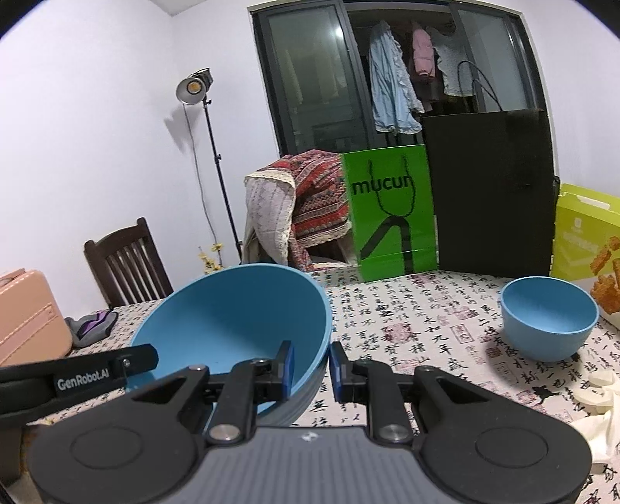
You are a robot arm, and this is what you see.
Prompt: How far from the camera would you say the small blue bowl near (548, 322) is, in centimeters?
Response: In camera coordinates, the small blue bowl near (548, 322) has a depth of 32.7 cm.

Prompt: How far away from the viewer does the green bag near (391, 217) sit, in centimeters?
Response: In camera coordinates, the green bag near (391, 217) has a depth of 57.8 cm.

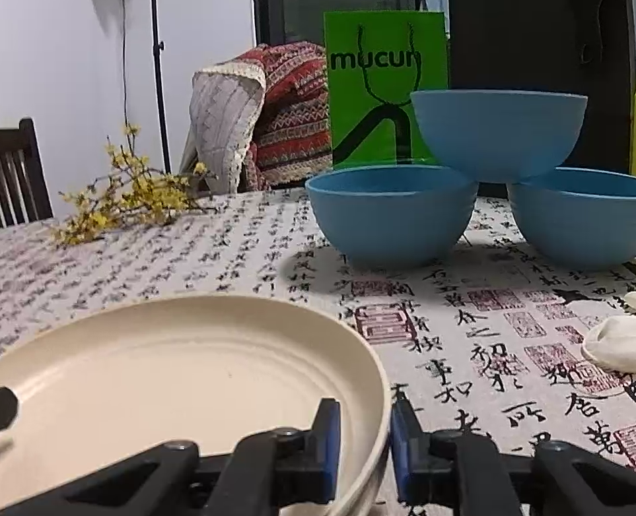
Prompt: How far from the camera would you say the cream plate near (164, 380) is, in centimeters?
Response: In camera coordinates, the cream plate near (164, 380) has a depth of 21.3 cm.

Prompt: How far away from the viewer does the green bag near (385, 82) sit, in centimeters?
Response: In camera coordinates, the green bag near (385, 82) has a depth of 67.1 cm.

